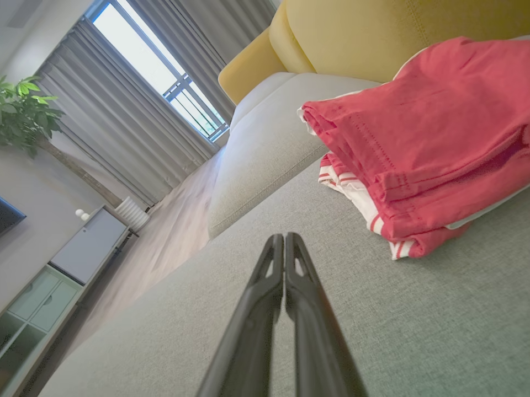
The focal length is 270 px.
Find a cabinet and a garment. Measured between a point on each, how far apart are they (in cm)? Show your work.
Cabinet: pixel (87, 242), depth ≈ 241.8 cm
Garment: pixel (457, 138), depth ≈ 17.7 cm
Offset in the image plane ≈ 188.2 cm
Depth offset = 241.8 - 17.7 = 224.1 cm
Total distance = √(offset in the image plane² + depth offset²) = √(188.2² + 224.1²) = 292.6 cm
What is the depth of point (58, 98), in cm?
320.3
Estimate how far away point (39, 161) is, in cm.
285.6
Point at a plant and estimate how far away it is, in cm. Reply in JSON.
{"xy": [16, 113], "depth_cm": 246.5}
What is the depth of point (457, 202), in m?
0.165
